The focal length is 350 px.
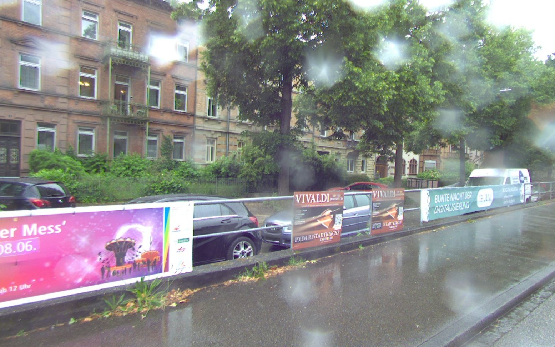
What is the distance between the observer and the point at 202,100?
91.6 ft

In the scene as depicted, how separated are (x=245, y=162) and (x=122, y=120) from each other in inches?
346

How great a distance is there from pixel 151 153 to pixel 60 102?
665 centimetres

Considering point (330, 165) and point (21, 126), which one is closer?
point (21, 126)

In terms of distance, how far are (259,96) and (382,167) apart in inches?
1258

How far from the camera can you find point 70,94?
2204 centimetres

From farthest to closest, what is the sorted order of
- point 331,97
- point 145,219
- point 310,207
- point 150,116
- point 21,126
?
1. point 150,116
2. point 21,126
3. point 331,97
4. point 310,207
5. point 145,219

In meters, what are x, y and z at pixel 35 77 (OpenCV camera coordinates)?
(-14.46, -5.51, 21.44)

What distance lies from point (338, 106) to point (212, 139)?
1767 cm

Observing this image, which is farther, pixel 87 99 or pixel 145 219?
pixel 87 99

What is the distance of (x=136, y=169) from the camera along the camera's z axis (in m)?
22.2

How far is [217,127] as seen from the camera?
28740mm

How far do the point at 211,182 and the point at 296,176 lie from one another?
22.5 ft

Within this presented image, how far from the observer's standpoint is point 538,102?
90.5 feet

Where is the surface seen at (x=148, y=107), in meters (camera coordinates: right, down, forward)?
(-8.98, -4.41, 24.82)

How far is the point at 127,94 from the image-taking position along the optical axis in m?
24.5

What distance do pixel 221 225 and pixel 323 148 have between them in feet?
104

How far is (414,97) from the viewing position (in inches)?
541

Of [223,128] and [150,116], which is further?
[223,128]

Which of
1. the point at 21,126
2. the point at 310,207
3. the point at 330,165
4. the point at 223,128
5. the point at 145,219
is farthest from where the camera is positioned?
the point at 223,128

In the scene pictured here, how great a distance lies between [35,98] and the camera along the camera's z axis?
20869mm

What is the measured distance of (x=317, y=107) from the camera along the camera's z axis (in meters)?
23.7

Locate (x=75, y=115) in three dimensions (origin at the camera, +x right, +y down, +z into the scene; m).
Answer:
(-12.55, -3.47, 22.30)
